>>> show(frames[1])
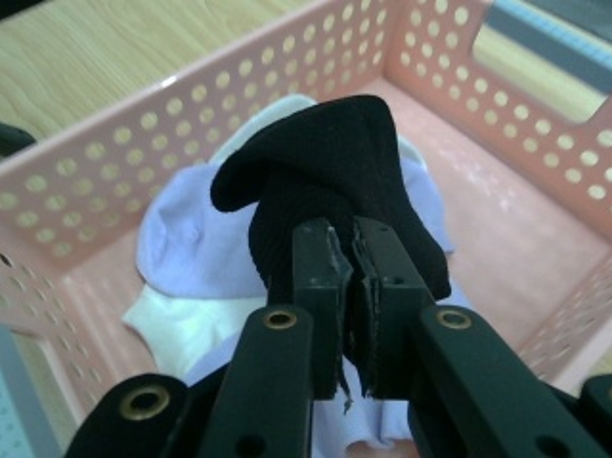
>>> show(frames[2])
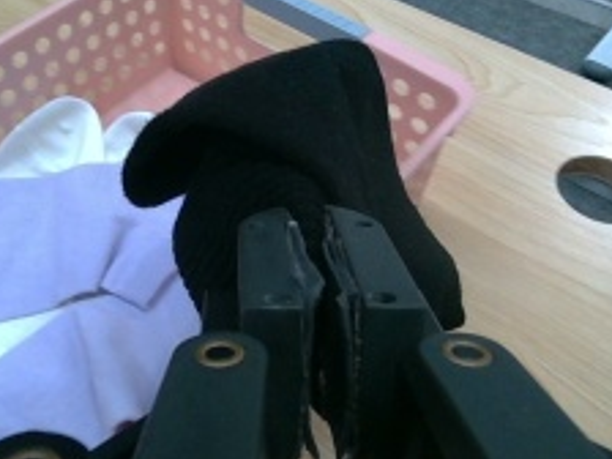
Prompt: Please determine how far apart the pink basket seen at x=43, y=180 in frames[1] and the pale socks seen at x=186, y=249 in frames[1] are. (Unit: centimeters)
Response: 7.9 centimeters.

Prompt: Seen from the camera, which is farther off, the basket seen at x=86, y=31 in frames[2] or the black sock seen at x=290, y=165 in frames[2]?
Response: The basket.

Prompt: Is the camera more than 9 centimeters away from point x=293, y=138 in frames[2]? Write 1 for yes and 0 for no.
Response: 1

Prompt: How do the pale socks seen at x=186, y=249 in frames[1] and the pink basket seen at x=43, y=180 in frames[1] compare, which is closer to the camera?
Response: The pink basket.

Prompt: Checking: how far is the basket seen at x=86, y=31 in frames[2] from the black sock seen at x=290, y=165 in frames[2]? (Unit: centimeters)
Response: 24.2 centimeters.

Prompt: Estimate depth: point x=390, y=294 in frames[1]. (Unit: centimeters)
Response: 7.6 centimeters.

